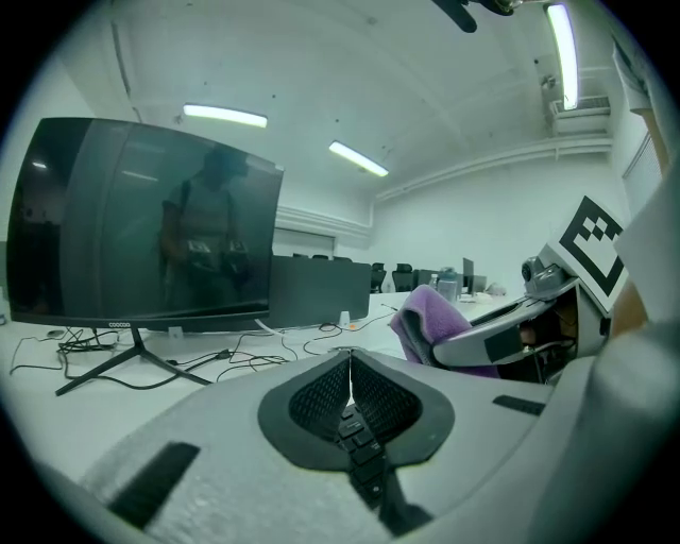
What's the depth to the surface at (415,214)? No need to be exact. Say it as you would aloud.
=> three hundred eight centimetres
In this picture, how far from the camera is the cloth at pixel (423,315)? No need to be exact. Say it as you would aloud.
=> thirteen centimetres
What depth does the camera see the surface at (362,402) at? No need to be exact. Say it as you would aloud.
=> eight centimetres
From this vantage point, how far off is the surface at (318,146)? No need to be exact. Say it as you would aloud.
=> two hundred sixty-three centimetres
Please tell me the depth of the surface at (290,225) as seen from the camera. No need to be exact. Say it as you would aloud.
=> three hundred thirty-six centimetres
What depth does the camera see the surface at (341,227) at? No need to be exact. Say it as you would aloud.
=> three hundred seventy-two centimetres
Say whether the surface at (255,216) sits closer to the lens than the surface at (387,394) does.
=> no
